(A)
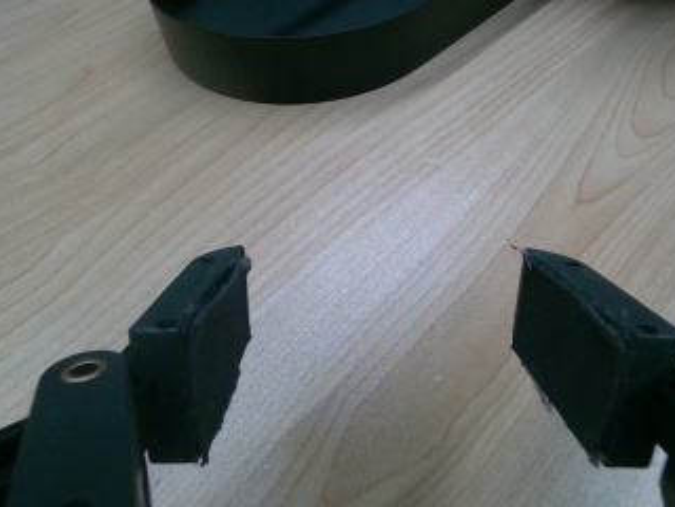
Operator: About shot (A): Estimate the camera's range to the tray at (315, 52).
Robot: Approximately 18.4 cm.
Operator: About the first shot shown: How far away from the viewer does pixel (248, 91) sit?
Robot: Approximately 20.1 cm.
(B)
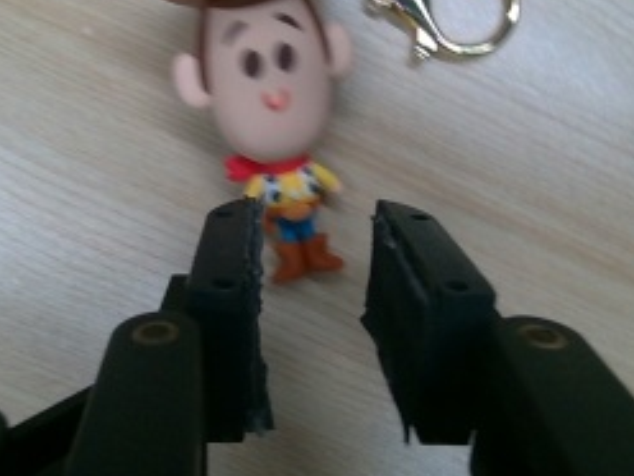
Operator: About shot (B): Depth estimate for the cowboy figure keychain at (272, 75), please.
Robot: Approximately 10.3 cm.
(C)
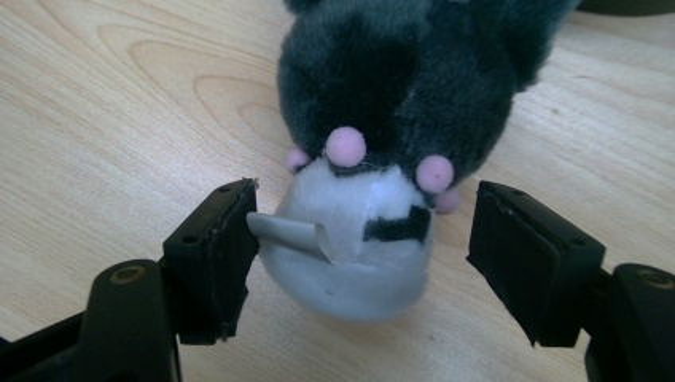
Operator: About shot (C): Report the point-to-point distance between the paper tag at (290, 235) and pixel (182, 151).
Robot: Approximately 8.8 cm.
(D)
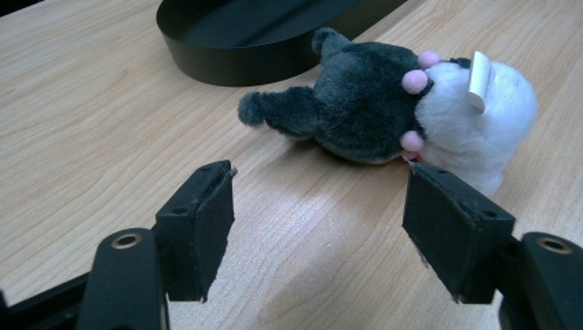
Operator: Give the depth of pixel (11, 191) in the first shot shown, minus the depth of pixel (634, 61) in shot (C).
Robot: 5.6 cm.
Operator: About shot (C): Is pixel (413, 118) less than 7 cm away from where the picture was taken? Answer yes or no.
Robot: No.
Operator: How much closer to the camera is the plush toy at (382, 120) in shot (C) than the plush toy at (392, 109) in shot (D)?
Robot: 4.5 cm.
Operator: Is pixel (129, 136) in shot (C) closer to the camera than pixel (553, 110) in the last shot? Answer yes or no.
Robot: Yes.
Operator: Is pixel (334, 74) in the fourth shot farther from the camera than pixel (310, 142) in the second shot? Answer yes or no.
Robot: Yes.
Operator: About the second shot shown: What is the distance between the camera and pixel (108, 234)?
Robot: Approximately 12.5 cm.
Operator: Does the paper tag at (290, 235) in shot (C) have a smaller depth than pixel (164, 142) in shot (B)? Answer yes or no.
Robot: Yes.
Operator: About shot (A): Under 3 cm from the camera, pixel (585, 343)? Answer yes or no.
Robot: No.
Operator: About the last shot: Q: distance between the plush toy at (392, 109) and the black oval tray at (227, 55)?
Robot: Approximately 12.1 cm.
